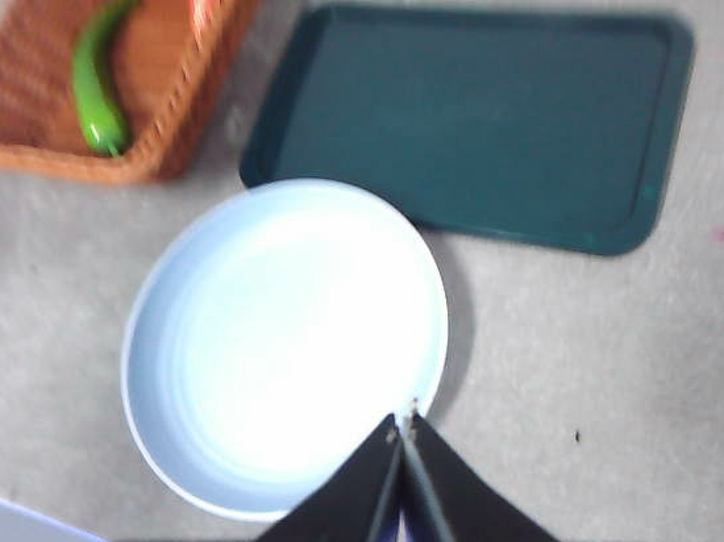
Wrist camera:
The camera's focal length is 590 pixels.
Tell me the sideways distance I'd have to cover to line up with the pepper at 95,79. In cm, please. left: 22.2 cm
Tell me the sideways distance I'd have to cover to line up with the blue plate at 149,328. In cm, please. left: 15.9 cm
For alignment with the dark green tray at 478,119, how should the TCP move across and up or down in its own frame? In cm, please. right: 4.7 cm, up: 5.1 cm
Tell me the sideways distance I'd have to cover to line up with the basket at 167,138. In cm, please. left: 14.6 cm
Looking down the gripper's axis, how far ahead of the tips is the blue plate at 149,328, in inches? 9.5 in
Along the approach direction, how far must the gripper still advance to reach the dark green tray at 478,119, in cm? 28.8 cm
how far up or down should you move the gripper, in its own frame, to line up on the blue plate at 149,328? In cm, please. down: 7.2 cm
